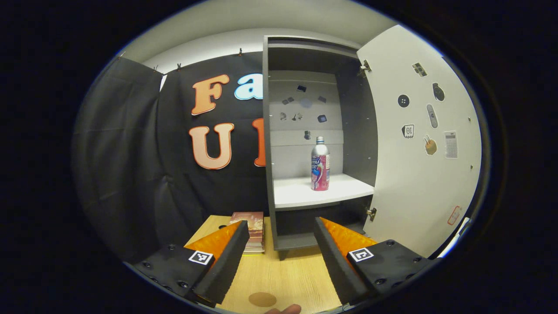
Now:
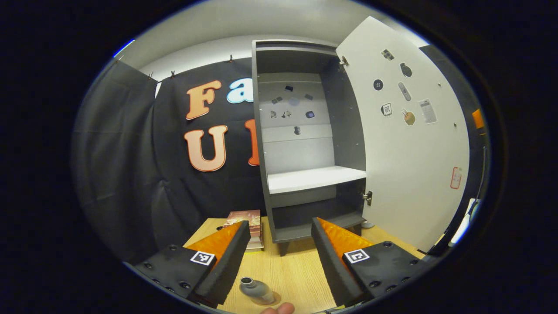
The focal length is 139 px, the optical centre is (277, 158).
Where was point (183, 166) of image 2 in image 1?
[187, 162]
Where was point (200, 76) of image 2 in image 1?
[207, 70]
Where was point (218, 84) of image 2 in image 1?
[225, 79]
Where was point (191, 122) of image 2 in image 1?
[196, 117]
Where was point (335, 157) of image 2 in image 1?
[344, 165]
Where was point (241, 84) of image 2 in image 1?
[250, 80]
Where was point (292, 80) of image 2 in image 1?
[305, 79]
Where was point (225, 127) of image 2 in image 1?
[231, 125]
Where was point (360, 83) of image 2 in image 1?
[383, 94]
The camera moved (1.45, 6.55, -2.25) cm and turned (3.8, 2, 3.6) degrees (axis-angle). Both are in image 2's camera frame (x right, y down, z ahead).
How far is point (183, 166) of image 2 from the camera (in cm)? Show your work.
In image 1: (187, 162)
Lens distortion: too large to triangulate
Depth ≈ 81.3 cm
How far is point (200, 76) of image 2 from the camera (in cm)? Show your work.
In image 1: (207, 70)
Lens distortion: too large to triangulate
Depth ≈ 78.5 cm
